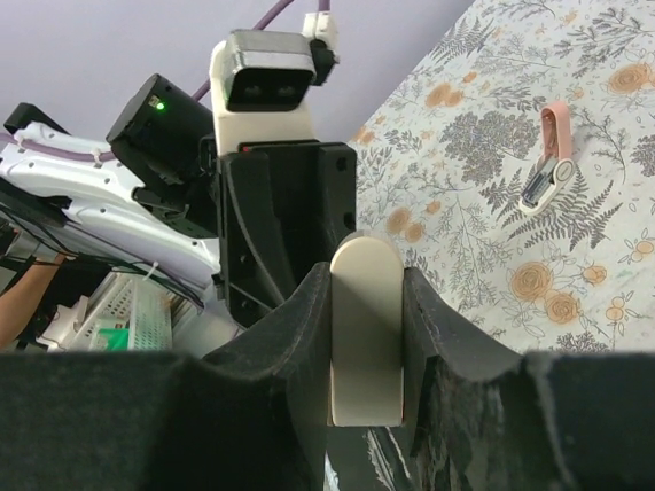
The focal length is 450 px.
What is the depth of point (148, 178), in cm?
32.0
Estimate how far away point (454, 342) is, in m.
0.083
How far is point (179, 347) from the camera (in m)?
0.831
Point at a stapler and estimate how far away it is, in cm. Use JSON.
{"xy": [554, 164], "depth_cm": 44.0}
